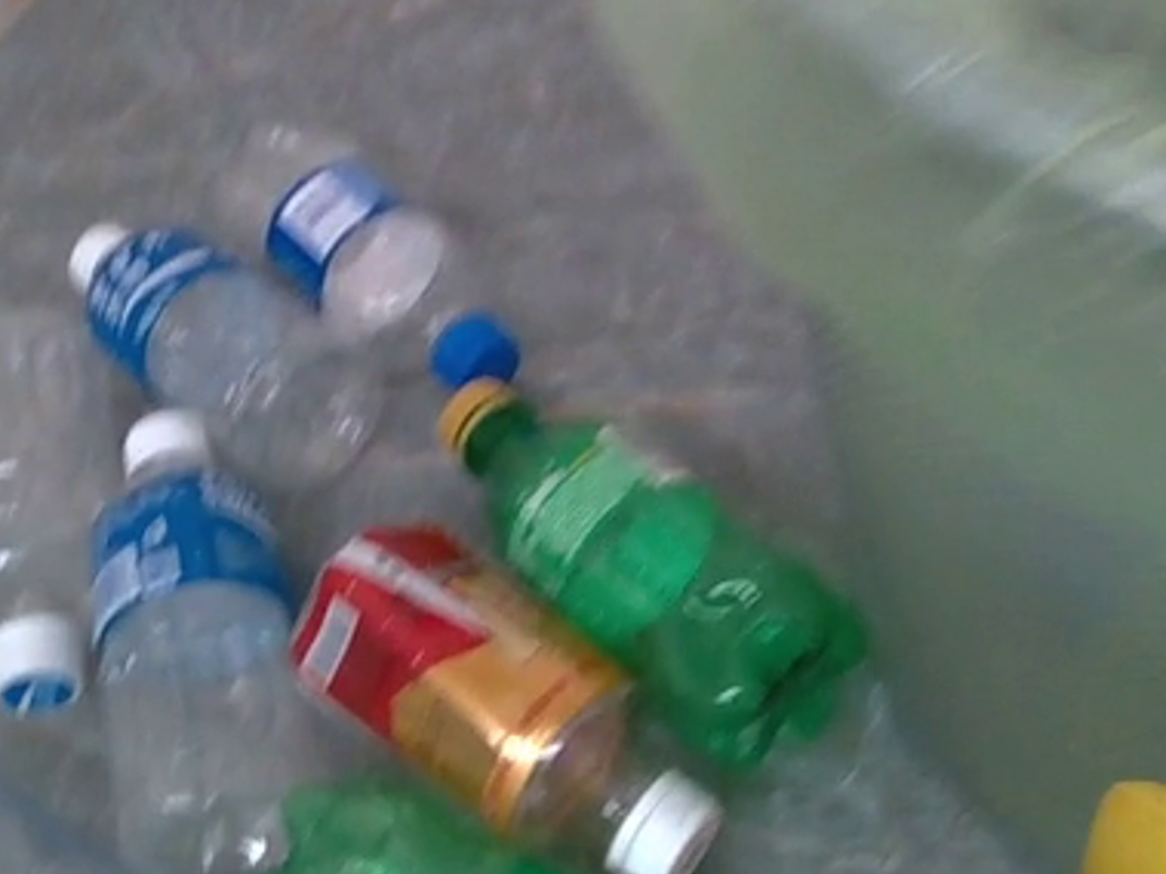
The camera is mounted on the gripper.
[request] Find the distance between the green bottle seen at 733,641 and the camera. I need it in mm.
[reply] 323 mm
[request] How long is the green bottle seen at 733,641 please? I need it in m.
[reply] 0.16 m
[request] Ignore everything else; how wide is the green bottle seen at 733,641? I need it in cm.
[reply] 6 cm
